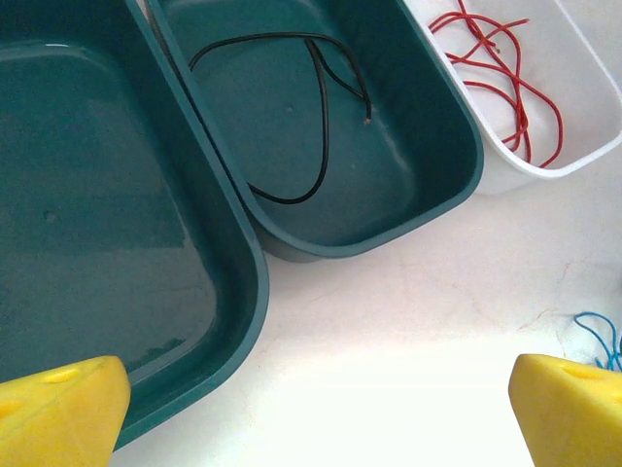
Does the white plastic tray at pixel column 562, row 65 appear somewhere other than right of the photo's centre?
no

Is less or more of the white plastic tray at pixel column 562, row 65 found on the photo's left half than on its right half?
less

